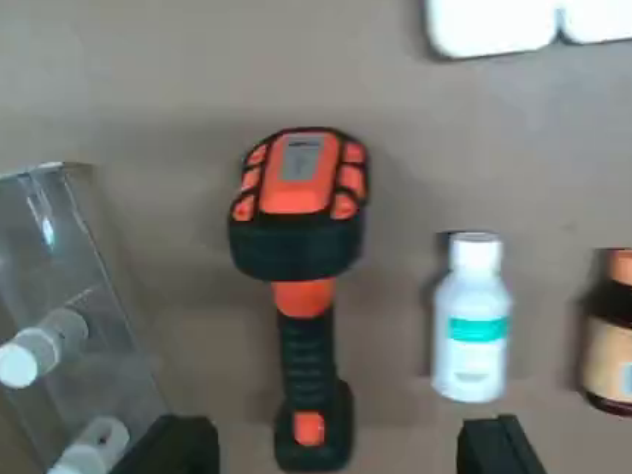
How far does the barcode scanner near 299,281 lie from the point of view of this shot (centimetres)? Number only.
27.8
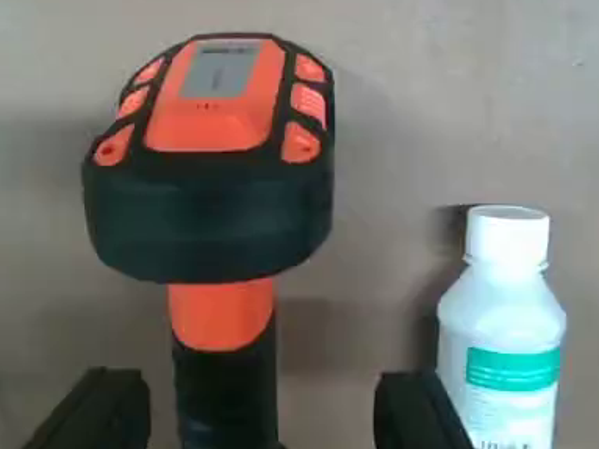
How far does the scanner near 211,230 lie from the point of view of this shot (centimetres)? Number only.
14.4
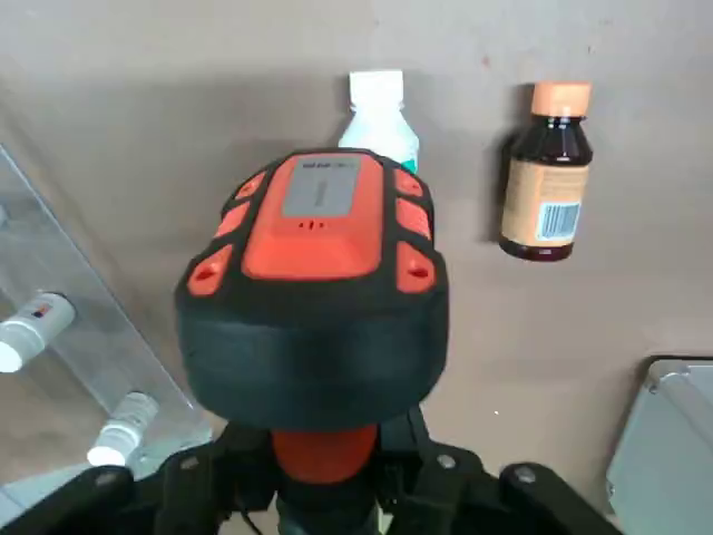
How far does the point at 692,430 lie from the point of view of this shot (centimetres)? Number only.
28.7
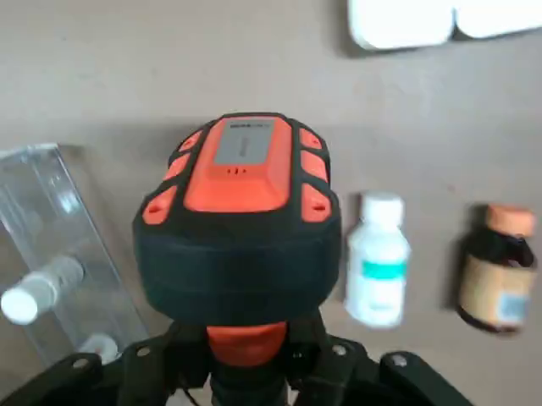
How far does the white bottle near 378,261 lie from the point of view of this shot (centimetres)? Number only.
24.0
